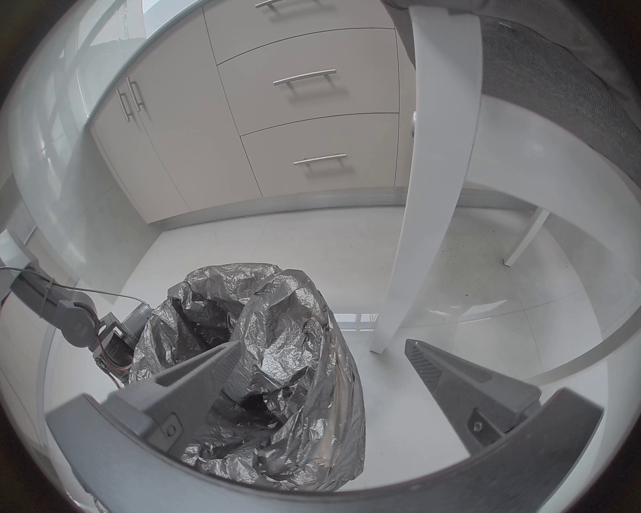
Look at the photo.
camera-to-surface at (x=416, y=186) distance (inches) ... 3.1
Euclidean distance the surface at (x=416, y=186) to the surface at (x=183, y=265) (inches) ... 31.3
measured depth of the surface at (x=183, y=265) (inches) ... 23.3
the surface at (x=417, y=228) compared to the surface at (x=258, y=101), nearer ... surface at (x=417, y=228)
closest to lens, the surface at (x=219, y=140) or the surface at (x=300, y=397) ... surface at (x=300, y=397)
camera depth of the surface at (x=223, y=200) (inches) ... 24.0
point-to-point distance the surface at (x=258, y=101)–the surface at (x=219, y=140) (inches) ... 6.9
